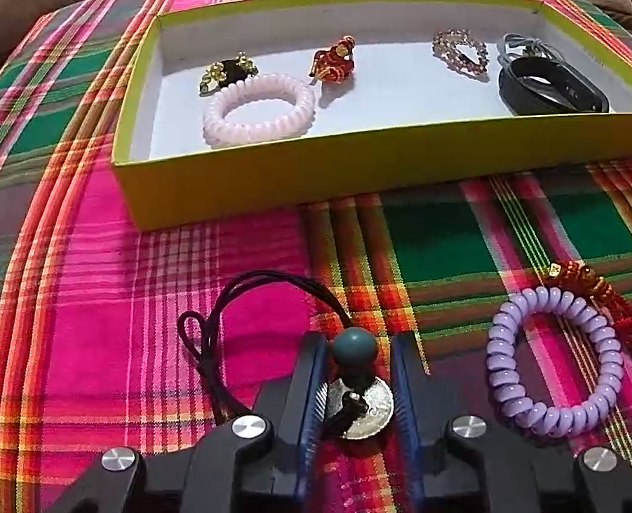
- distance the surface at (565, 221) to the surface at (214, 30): 0.225 metres
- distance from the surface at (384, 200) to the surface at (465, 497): 0.125 metres
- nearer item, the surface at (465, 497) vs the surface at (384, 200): the surface at (465, 497)
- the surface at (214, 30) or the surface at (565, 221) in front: the surface at (565, 221)
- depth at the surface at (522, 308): 0.131 metres
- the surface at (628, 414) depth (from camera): 0.111 metres
